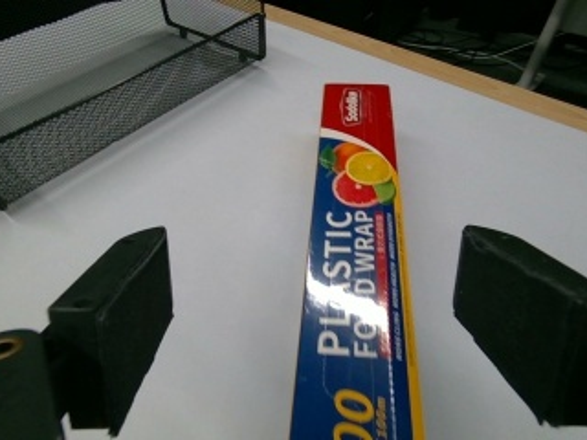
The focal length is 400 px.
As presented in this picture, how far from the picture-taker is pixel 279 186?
0.326 m

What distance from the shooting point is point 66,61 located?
46.2cm

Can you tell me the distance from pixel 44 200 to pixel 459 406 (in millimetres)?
326

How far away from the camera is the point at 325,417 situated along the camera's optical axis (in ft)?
0.506

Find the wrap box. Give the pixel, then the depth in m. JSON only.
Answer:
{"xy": [358, 275], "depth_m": 0.197}

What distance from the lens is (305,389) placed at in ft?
0.530

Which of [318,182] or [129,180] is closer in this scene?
[318,182]

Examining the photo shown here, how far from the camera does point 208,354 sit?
0.763 ft

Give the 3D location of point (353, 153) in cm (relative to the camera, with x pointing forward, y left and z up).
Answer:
(26.1, -3.8, 4.4)

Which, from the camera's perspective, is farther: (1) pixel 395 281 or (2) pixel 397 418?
(1) pixel 395 281

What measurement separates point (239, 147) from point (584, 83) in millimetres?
2019

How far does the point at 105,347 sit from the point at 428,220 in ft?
0.899

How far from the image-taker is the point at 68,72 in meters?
0.445

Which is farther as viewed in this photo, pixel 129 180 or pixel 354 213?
pixel 129 180

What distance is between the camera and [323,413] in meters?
0.155

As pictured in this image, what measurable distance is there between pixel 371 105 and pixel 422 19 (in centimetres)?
221.2

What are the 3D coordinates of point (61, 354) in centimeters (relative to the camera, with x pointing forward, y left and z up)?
(6.3, 3.8, -2.2)

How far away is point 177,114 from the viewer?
38.9 centimetres
